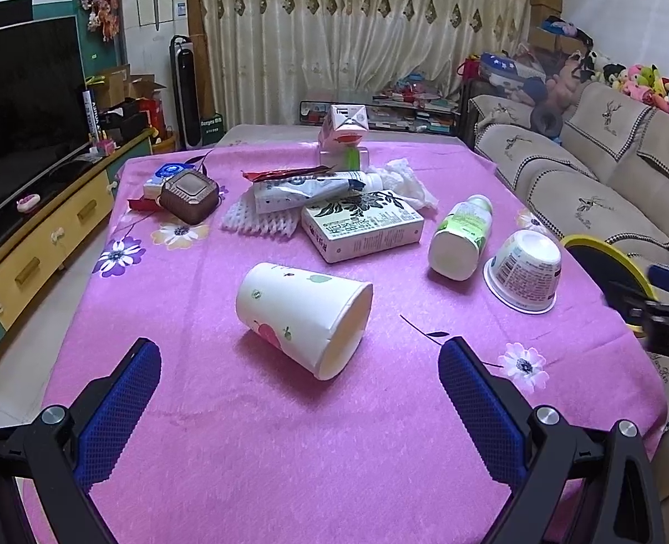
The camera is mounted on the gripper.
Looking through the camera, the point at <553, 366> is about 26.9 cm away.
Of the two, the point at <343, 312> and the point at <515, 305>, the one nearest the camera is the point at <343, 312>.
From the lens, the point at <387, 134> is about 235.3 cm away.
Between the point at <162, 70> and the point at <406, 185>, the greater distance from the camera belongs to the point at <162, 70>.
